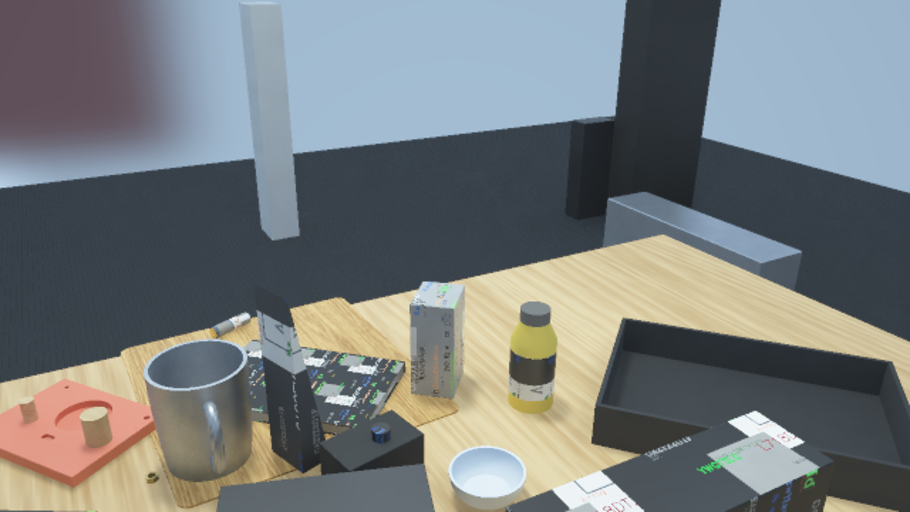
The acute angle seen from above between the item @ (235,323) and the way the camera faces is 35 degrees.
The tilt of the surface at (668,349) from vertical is 0 degrees.
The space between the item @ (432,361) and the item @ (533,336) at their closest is 2in.
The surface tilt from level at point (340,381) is 0 degrees.
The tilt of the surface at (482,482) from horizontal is 1 degree.
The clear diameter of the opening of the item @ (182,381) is 3in.
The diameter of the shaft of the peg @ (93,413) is 1in.
